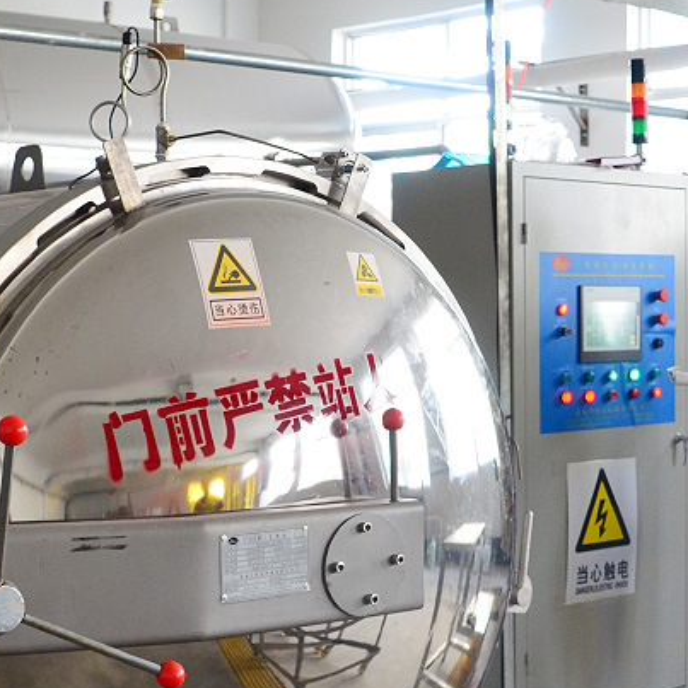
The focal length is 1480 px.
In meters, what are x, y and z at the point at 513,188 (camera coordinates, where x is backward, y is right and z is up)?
(-3.09, 0.35, 0.32)

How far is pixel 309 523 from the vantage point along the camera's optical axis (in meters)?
1.54

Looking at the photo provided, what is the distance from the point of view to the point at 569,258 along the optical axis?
320cm

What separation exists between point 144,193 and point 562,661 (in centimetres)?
184

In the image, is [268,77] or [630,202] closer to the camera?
[630,202]

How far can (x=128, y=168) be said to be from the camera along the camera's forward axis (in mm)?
1669

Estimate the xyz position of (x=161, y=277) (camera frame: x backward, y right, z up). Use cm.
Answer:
(-161, -20, 7)

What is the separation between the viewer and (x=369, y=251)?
1.79 meters

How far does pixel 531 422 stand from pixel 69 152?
2085 mm

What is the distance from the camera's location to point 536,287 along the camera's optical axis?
3.14m

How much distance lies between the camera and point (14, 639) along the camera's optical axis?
140cm

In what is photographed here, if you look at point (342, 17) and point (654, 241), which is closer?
point (654, 241)

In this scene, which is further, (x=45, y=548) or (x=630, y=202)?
(x=630, y=202)

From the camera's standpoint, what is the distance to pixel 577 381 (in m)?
3.21

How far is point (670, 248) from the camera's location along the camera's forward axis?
343cm

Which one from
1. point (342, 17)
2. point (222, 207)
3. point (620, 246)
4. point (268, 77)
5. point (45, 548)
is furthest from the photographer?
point (342, 17)

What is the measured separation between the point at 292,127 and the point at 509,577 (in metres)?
3.53

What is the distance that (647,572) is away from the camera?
3362 millimetres

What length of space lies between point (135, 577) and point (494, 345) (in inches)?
68.9

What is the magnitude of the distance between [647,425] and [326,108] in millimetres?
2404

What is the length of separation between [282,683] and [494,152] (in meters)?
1.67

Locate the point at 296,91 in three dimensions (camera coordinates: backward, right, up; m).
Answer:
(-5.32, -0.17, 0.91)

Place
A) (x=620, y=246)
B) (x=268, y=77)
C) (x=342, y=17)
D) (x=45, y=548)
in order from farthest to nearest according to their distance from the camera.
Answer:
(x=342, y=17), (x=268, y=77), (x=620, y=246), (x=45, y=548)
